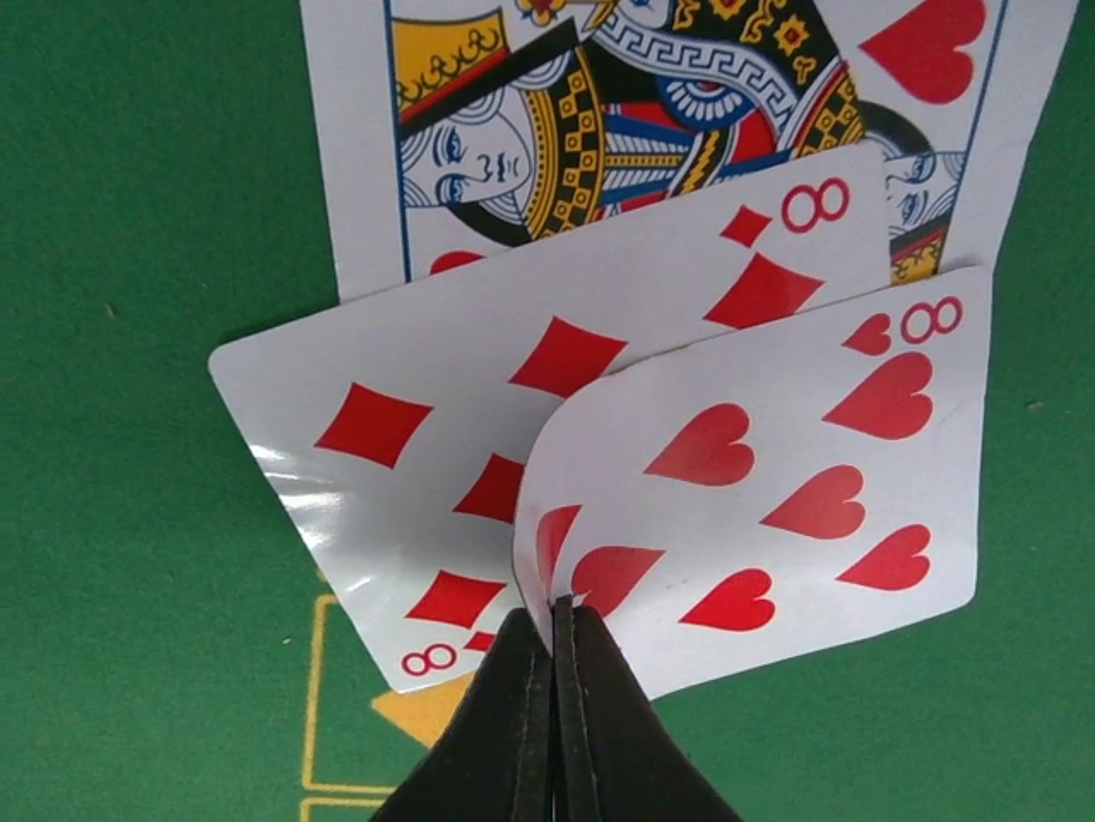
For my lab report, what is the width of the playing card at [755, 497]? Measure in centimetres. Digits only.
7.2
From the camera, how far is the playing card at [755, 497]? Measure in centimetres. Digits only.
9.7
